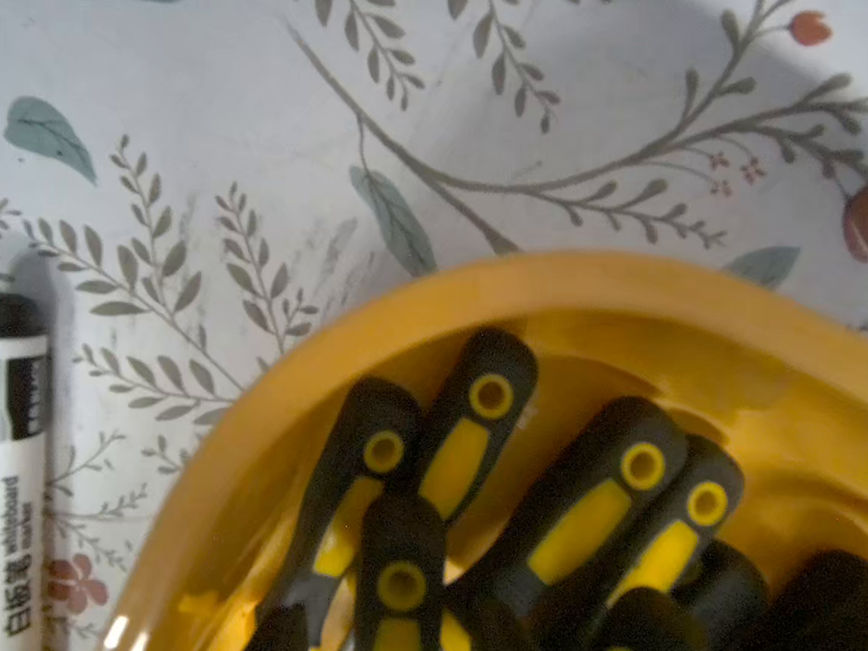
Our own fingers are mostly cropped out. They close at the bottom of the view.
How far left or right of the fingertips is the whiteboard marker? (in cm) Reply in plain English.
I need to move sideways to line up with the whiteboard marker, and the move is 8.0 cm to the left.
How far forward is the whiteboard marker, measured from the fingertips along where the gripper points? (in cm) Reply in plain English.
The forward distance from the fingertips along the approach axis to the whiteboard marker is 1.8 cm.
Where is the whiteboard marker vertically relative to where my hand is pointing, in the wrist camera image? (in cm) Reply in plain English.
Viewed through the wrist-mounted camera, the whiteboard marker is displaced vertically from the gripper's boresight by 0.9 cm up.
